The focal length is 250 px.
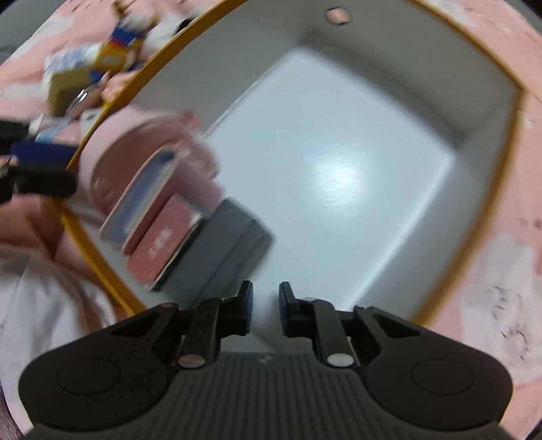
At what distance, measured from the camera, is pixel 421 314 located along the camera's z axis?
10.6cm

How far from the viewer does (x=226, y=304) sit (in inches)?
3.87

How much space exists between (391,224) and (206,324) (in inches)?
7.54

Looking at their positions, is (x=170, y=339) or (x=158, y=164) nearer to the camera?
(x=170, y=339)

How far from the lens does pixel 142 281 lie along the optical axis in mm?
135

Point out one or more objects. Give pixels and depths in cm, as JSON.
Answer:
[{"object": "small red-pink box", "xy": [163, 244], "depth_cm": 13.7}, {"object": "white floor", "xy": [339, 169], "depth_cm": 22.1}, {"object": "dark grey box", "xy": [230, 244], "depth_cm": 14.5}]

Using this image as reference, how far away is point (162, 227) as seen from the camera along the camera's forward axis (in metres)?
0.138

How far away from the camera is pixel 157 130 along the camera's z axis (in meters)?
0.141

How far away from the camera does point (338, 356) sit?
0.058 meters

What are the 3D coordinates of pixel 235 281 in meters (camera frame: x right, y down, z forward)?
(-0.018, 0.031, 0.147)

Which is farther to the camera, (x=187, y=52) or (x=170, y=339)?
(x=187, y=52)

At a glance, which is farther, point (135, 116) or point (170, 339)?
point (135, 116)

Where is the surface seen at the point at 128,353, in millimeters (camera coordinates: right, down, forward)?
(-37, 33, 55)

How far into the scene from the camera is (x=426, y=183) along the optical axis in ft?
0.689

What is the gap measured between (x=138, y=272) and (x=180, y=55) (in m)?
0.148

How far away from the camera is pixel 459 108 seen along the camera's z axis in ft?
0.583

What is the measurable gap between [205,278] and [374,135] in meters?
0.199

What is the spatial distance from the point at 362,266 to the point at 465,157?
143mm
